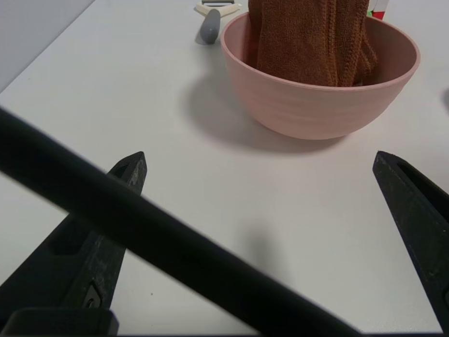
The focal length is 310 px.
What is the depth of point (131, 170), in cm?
10.6
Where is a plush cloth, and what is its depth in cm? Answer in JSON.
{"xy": [309, 41], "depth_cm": 24.5}
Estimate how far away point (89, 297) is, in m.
0.073
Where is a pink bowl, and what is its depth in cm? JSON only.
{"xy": [311, 112], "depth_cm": 20.5}
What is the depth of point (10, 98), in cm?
31.1
